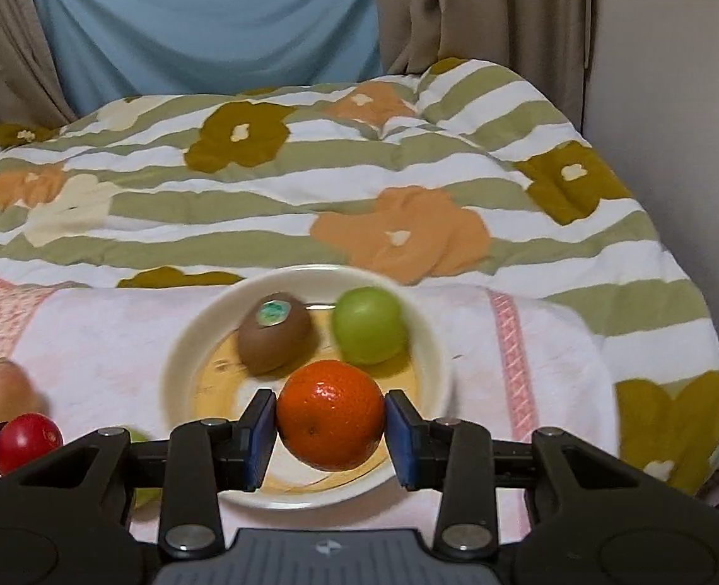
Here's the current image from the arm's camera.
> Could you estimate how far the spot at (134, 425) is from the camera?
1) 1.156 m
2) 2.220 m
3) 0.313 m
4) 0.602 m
3
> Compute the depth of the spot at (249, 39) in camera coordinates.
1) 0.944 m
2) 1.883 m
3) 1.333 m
3
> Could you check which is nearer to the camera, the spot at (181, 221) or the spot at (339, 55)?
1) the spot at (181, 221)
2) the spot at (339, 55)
1
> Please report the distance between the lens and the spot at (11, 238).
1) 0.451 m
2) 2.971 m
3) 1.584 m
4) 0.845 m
4
